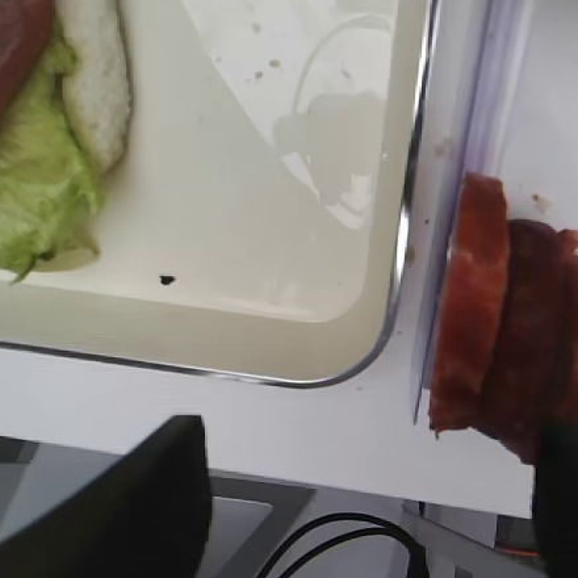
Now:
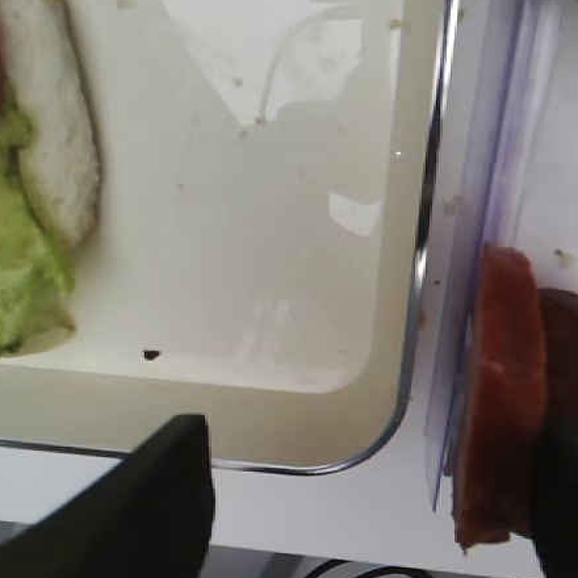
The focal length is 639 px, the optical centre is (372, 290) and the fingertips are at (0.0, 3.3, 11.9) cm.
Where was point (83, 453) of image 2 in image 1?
[100, 360]
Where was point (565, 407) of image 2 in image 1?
[525, 306]
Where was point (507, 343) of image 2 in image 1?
[477, 240]
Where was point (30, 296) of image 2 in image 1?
[65, 209]
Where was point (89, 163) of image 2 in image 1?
[123, 95]
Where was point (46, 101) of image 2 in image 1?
[89, 35]
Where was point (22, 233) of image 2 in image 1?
[62, 152]
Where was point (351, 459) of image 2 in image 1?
[342, 374]
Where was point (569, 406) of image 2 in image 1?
[530, 306]
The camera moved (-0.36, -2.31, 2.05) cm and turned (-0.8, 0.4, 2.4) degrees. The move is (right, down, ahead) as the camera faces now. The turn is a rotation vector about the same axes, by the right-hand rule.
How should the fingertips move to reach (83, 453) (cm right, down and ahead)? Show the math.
Same point in image 1: (100, 360)
Lens distortion: small
With the camera's turn undone = (100, 360) rotated by (0.8, -0.4, -2.4) degrees = (98, 363)
Shift in y = 363 − 453 = -90 px
Pixels from centre = 363 − 290 = 73 px
Depth = (focal length × move down − pixels from centre × move ahead) / shift = (639 × (-2.31) − 73 × 2.05) / (-90) = (-1476.09 − 149.65) / (-90) = -1625.74 / (-90) = 18.1 cm
Right of the camera = (x − centre x) × depth / focal length = (83 − 372) × 18.1 / 639 = -8.2 cm
Down from the camera = (y − centre y) × depth / focal length = (453 − 290) × 18.1 / 639 = 4.6 cm
From the fingertips = (right, down, depth) − fingertips = (-8.2, 4.6, 18.1) − (0.0, 3.3, 11.9) = (-8.2, 1.3, 6.2) cm
If I closed now, would that point be between the fingertips? no
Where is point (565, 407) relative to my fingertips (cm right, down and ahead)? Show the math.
Same point in image 1: (525, 306)
Lens distortion: small
With the camera's turn undone = (525, 306) rotated by (0.8, -0.4, -2.4) degrees = (521, 291)
Shift in y = 291 − 407 = -116 px
Pixels from centre = 291 − 290 = 1 px
Depth = (focal length × move down − pixels from centre × move ahead) / shift = (639 × (-2.31) − 1 × 2.05) / (-116) = (-1476.09 − 2.05) / (-116) = -1478.14 / (-116) = 12.7 cm
Right of the camera = (x − centre x) × depth / focal length = (565 − 372) × 12.7 / 639 = 3.8 cm
Down from the camera = (y − centre y) × depth / focal length = (407 − 290) × 12.7 / 639 = 2.3 cm
From the fingertips = (right, down, depth) − fingertips = (3.8, 2.3, 12.7) − (0.0, 3.3, 11.9) = (3.8, -1.0, 0.8) cm
If I closed now, would that point be between the fingertips? maybe
